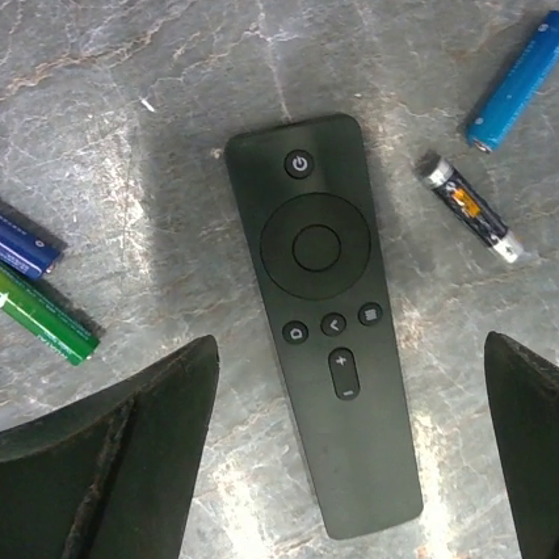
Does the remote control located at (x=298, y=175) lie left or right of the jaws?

left

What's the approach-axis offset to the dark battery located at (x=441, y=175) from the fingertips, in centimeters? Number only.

4.1

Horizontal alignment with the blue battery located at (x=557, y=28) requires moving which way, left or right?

right

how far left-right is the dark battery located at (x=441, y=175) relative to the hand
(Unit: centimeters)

right: 2.8

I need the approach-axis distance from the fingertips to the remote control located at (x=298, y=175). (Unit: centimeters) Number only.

3.1

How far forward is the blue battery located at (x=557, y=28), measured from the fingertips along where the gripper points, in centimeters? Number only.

6.7

